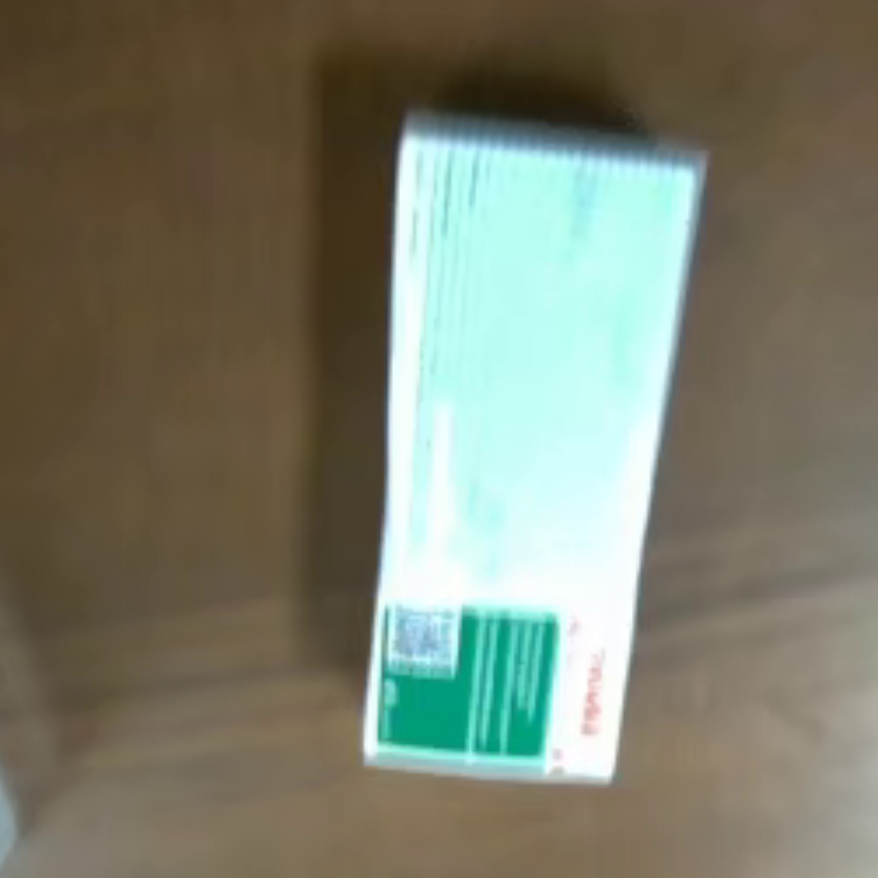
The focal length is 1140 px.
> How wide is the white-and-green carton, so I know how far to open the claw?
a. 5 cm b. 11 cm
a
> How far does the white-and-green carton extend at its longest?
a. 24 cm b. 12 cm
b
